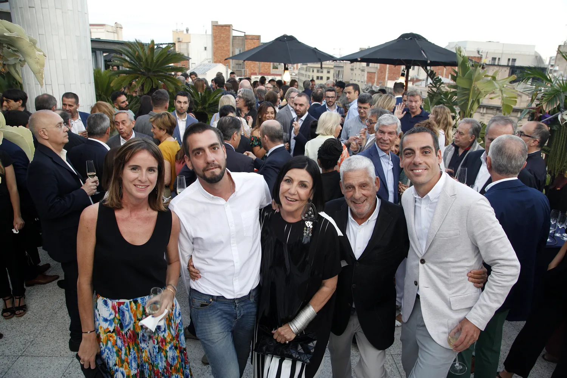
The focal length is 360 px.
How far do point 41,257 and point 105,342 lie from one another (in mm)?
3698

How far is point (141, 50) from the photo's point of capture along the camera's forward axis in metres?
8.65

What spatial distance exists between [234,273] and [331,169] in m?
1.80

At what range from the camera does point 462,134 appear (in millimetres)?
4984

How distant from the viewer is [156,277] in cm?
221

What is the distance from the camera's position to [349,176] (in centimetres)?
245

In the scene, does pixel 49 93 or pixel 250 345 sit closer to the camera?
pixel 250 345

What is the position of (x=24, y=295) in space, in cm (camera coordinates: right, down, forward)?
(-282, 116, 393)

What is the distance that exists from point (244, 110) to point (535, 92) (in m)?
5.34

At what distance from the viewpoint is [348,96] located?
8828mm

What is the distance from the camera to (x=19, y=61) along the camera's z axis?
1606 mm

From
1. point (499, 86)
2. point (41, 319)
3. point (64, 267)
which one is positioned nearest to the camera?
point (64, 267)

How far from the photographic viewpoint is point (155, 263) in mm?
2176

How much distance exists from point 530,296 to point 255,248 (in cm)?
215

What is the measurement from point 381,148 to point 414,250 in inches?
75.0

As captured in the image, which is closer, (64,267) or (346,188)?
(346,188)

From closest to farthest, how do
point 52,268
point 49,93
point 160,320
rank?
point 160,320 < point 52,268 < point 49,93

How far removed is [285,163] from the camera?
238 cm

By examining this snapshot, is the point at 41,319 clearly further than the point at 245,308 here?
Yes

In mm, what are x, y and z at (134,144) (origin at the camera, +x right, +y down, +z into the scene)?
(-881, -263, 2143)

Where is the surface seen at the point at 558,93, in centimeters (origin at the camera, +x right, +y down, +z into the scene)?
(422, -147, 555)

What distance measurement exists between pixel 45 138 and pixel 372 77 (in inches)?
2219

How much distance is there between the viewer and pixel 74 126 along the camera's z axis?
233 inches
